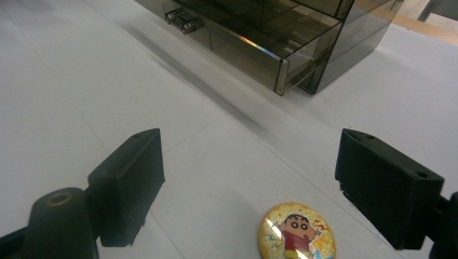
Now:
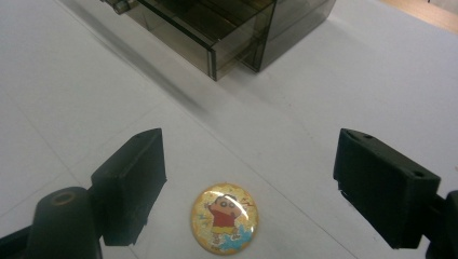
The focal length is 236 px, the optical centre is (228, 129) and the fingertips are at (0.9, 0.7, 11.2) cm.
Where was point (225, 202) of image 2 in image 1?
[296, 223]
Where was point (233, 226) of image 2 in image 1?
[308, 251]
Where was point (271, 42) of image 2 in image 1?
[330, 64]
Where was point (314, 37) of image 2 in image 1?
[364, 65]
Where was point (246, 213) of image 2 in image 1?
[321, 237]
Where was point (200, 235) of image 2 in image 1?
[270, 258]
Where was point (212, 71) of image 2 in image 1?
[282, 84]
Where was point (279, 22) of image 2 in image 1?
[340, 44]
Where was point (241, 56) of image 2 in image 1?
[299, 78]
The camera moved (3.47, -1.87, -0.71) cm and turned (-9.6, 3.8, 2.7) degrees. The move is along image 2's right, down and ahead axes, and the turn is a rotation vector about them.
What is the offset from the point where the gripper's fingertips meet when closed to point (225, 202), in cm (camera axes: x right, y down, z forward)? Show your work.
Same point in image 1: (296, 223)
Lens distortion: small
With the camera's turn undone = (296, 223) rotated by (9.6, -3.8, -2.7) degrees = (280, 176)
Parallax in x = 280 − 225 = 55 px
Pixels from centre = 280 − 228 = 52 px
Depth = (focal length × move right − pixels from centre × move ahead) ÷ parallax = (236 × 3.47 − 52 × (-0.71)) ÷ 55 = (818.92 − (-36.92)) ÷ 55 = 855.84 ÷ 55 = 15.6 cm
Right of the camera = (x − centre x) × depth ÷ focal length = (225 − 228) × 15.6 ÷ 236 = -0.2 cm
Down from the camera = (y − centre y) × depth ÷ focal length = (202 − 129) × 15.6 ÷ 236 = 4.8 cm
Offset = (right, down, depth) − fingertips = (-0.2, 4.8, 15.6) − (0.9, 0.7, 11.2) = (-1.1, 4.1, 4.4) cm
Between the fingers? no
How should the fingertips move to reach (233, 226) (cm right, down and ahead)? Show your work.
Same point in image 1: (308, 251)
Lens distortion: small
With the camera's turn undone = (308, 251) rotated by (9.6, -3.8, -2.7) degrees = (291, 200)
Parallax in x = 291 − 233 = 58 px
Pixels from centre = 291 − 228 = 63 px
Depth = (focal length × move right − pixels from centre × move ahead) ÷ parallax = (236 × 3.47 − 63 × (-0.71)) ÷ 58 = (818.92 − (-44.73)) ÷ 58 = 863.65 ÷ 58 = 14.9 cm
Right of the camera = (x − centre x) × depth ÷ focal length = (233 − 228) × 14.9 ÷ 236 = 0.3 cm
Down from the camera = (y − centre y) × depth ÷ focal length = (226 − 129) × 14.9 ÷ 236 = 6.1 cm
Offset = (right, down, depth) − fingertips = (0.3, 6.1, 14.9) − (0.9, 0.7, 11.2) = (-0.6, 5.4, 3.7) cm
Between the fingers? no
